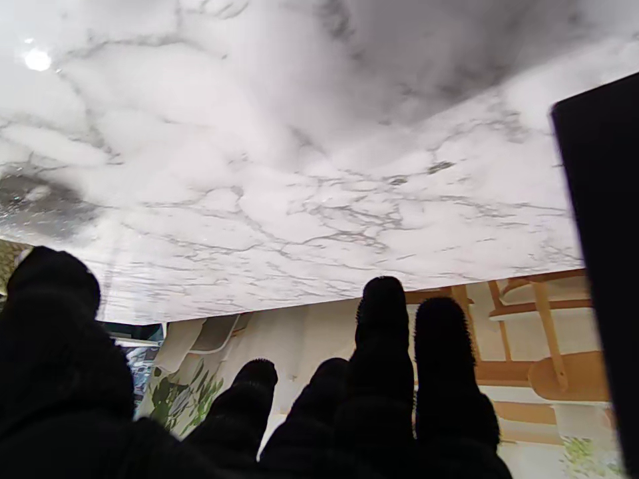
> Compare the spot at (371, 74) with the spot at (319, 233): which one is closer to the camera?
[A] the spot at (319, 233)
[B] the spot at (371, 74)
B
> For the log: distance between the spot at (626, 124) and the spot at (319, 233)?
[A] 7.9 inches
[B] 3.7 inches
A
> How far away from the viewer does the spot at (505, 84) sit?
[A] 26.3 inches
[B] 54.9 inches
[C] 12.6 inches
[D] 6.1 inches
D
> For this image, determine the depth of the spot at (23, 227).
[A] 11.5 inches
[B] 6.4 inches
A
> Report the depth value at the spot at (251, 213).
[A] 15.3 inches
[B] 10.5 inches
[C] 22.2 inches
B
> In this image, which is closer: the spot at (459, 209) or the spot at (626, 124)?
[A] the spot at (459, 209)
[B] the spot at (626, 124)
B
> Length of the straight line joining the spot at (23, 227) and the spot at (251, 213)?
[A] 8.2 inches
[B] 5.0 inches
A
